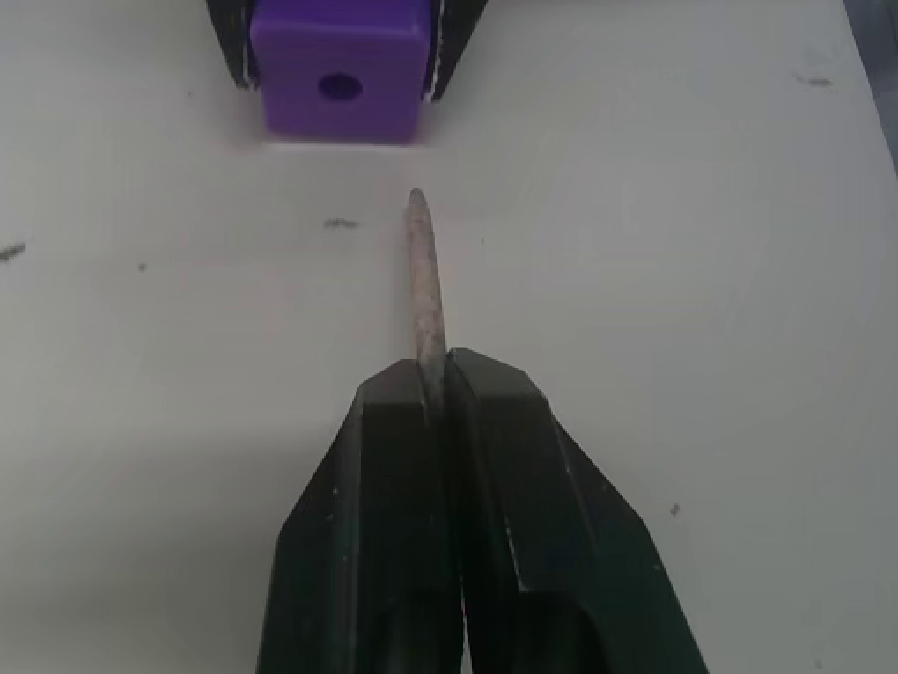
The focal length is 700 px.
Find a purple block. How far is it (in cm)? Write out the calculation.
Pixel: (344, 4)
Edges: (253, 13), (430, 27)
Apparent size = √((430 − 253)² + (27 − 13)²) = 178 px
Actual size ≈ 2.8 cm
Depth = focal length × actual size ÷ apparent size = 700 × 2.8 ÷ 178 = 11.0 cm
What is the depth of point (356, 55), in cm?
11.0
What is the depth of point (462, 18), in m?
0.11
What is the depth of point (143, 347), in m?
0.12
